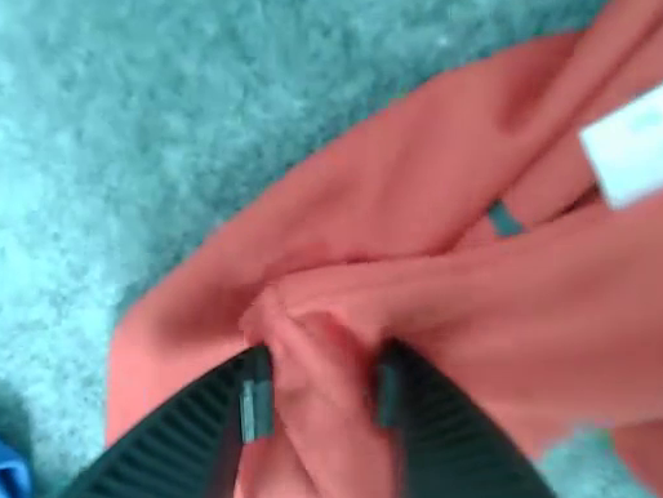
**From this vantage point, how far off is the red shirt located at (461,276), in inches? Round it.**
Approx. 5 inches

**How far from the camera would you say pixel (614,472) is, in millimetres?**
Approx. 160 millimetres

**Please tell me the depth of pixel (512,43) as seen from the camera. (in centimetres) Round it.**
Approx. 11 centimetres

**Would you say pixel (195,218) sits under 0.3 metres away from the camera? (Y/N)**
Y

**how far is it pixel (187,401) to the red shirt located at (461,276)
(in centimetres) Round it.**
Approx. 6 centimetres

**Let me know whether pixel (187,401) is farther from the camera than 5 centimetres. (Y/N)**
Y

